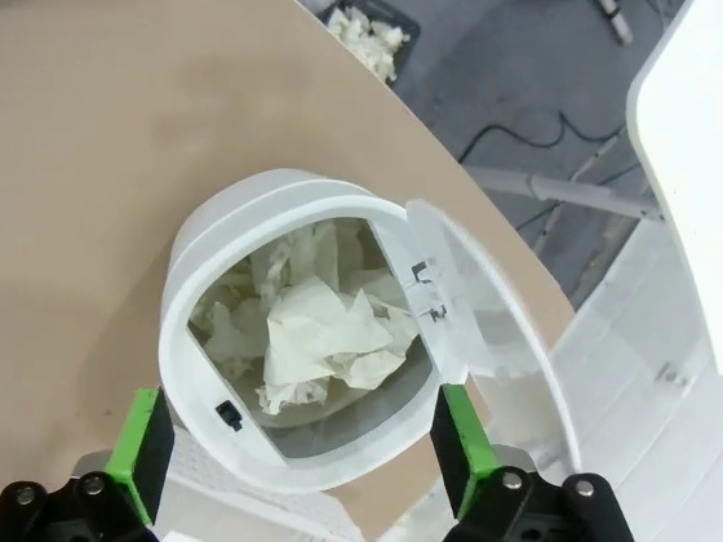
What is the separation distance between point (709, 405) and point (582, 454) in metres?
0.426

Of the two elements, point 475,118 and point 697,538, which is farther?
point 475,118

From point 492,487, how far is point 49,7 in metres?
0.325

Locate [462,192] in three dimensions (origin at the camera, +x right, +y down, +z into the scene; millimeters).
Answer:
(76, -59, 344)

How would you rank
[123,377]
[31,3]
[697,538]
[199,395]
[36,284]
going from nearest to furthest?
[199,395] < [31,3] < [36,284] < [123,377] < [697,538]

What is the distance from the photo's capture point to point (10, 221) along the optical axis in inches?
9.39

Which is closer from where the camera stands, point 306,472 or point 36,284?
point 306,472

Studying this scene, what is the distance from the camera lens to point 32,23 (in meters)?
0.208

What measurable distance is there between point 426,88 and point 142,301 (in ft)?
3.722

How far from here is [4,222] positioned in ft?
0.779

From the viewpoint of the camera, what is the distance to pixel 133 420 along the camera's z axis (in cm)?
11.1

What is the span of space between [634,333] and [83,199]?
1.596m

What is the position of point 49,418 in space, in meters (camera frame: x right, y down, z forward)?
(-0.231, 0.108, 0.282)

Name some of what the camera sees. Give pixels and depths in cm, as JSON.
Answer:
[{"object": "white bin", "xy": [190, 278], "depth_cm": 16.3}, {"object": "desk", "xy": [48, 160], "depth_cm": 23.9}]

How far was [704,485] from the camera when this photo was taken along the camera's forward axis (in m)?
0.930

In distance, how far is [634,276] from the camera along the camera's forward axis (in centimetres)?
152.3

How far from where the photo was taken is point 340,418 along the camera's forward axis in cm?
24.6

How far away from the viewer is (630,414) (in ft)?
4.025
